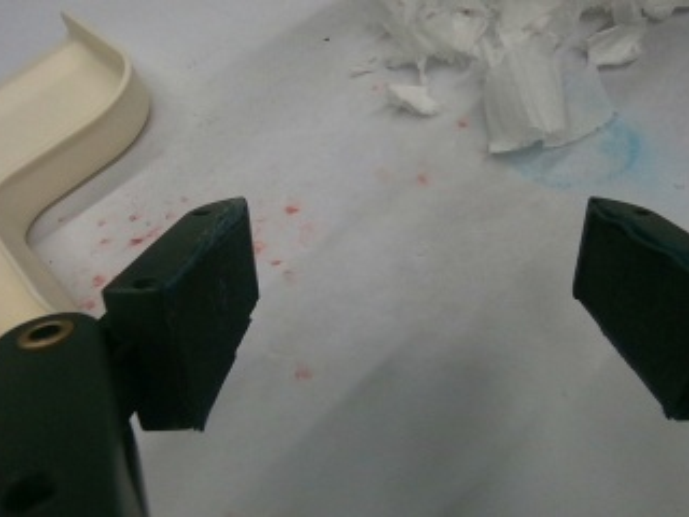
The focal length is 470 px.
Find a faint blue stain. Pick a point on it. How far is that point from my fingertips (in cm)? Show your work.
Where the fingertips would meet: pixel (412, 238), depth ≈ 10.8 cm
Faint blue stain: pixel (601, 158), depth ≈ 15.5 cm
Forward = object depth - fingertip depth = 15.5 - 10.8 = 4.7 cm
Right of the fingertips ≈ 6.5 cm
Down from the fingertips ≈ -2.9 cm
Distance = √(forward² + right² + down²) = √(4.7² + 6.5² + (-2.9)²) = 8.5 cm
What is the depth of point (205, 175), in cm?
17.5
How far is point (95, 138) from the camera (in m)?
0.173
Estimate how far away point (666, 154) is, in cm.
15.3
